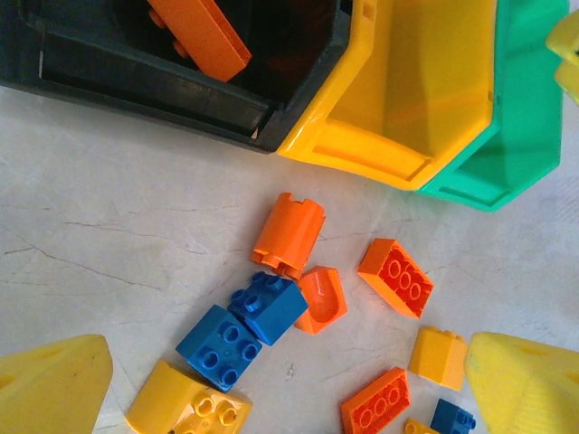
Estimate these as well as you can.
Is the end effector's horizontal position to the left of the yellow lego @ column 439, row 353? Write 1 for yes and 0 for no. 1
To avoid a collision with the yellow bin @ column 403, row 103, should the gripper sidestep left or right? left
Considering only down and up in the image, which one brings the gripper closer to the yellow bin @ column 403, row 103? up
